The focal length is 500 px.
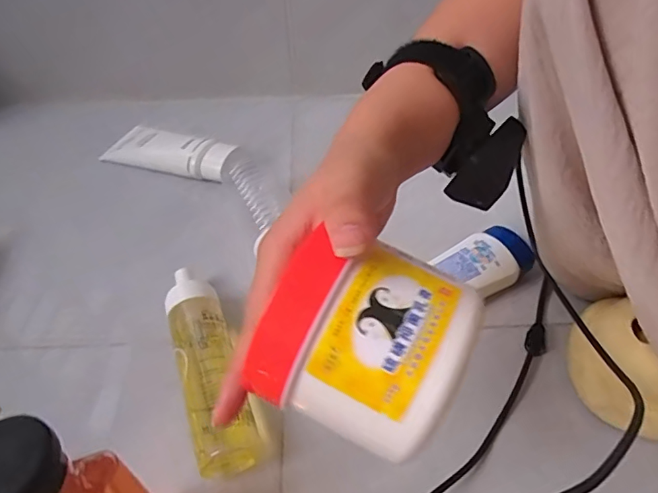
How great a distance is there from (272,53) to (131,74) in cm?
21.7

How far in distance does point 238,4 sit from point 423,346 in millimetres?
689

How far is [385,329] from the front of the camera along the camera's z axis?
0.546 feet

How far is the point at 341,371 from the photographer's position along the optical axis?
0.547ft

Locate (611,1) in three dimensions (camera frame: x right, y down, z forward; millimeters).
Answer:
(87, -76, 153)

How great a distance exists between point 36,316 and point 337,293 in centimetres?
40.3

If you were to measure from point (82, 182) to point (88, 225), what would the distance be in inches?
3.31

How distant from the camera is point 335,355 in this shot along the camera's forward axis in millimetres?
167

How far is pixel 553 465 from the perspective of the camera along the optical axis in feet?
1.128

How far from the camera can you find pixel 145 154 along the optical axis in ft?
2.020

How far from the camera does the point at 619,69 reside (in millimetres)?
167

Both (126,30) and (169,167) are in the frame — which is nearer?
(169,167)

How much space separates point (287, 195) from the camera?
573 millimetres

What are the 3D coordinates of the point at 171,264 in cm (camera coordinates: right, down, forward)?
(-15.8, 1.9, 49.8)

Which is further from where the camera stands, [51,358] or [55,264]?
[55,264]

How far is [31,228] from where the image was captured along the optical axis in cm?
54.9

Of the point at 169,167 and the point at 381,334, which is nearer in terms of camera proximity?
the point at 381,334

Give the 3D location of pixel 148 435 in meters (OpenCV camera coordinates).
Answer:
(-0.143, 0.150, 0.393)

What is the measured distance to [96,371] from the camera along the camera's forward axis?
0.428 m

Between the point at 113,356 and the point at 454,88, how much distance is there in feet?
1.169

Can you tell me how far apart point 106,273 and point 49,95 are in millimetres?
378

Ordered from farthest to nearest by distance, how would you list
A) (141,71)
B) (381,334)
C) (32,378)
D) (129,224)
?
(141,71)
(129,224)
(32,378)
(381,334)

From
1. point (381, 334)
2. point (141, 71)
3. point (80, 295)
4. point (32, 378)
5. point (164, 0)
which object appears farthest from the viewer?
point (141, 71)
